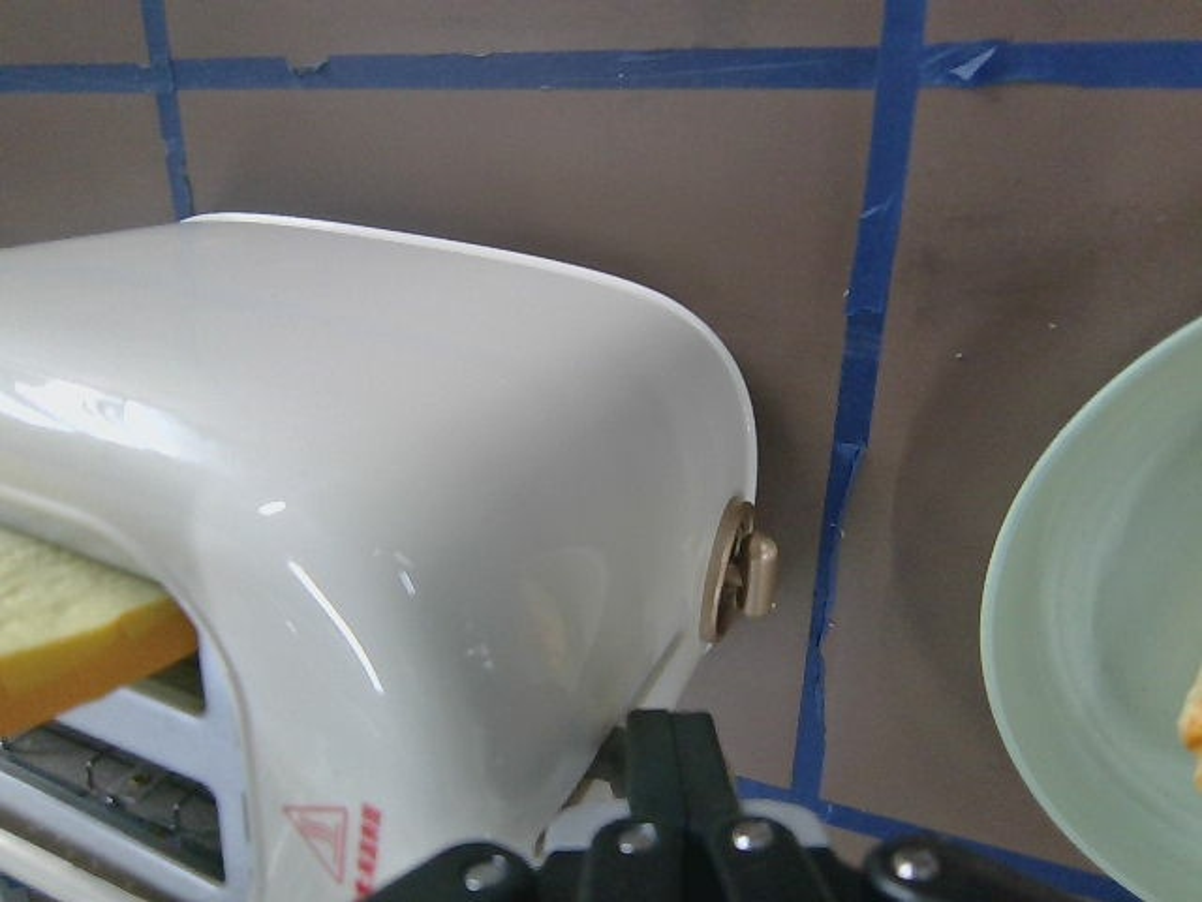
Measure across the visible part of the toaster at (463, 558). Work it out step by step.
Physical size ≈ 14.9 cm
Endpoints: (92, 558), (772, 558)
Apparent size = 772 - 92 = 680 px
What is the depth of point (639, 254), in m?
0.258
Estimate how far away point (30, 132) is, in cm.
33.5
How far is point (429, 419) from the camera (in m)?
0.149
